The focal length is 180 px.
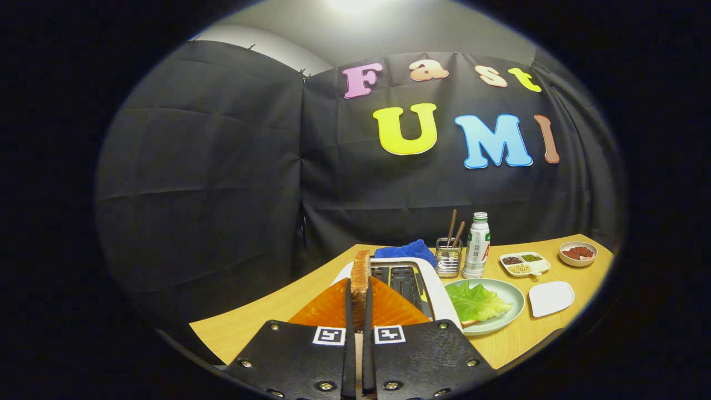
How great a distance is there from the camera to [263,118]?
2.454 feet

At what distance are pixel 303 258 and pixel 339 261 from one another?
514 millimetres

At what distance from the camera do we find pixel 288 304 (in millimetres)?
331

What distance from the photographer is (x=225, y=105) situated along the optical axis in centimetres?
53.4

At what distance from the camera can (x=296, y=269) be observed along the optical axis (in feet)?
3.128

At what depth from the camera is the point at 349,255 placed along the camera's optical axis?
25.89 inches

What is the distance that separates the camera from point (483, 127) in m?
0.642

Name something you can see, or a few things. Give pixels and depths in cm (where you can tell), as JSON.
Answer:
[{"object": "white bottle", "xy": [477, 245], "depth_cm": 37.2}, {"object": "metal holder", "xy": [449, 258], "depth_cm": 44.7}, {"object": "toaster", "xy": [427, 284], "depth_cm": 16.6}, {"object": "small bowl", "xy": [577, 253]}, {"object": "bread", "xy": [471, 322], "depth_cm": 20.2}, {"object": "blue cloth", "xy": [408, 249], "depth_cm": 50.7}]

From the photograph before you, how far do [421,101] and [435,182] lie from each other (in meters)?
0.497

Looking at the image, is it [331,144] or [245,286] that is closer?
[245,286]

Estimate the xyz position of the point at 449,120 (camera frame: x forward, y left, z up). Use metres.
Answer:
(0.711, -0.430, 0.479)

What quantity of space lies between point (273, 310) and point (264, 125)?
3.051 feet

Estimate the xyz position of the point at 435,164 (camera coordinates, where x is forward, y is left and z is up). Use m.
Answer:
(0.759, -0.345, 0.225)

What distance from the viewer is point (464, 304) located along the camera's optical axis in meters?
0.251

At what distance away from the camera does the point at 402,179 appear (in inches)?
32.33

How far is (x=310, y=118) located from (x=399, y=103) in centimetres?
54.9

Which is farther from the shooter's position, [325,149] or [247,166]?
[325,149]

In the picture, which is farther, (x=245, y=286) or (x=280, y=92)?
(x=280, y=92)
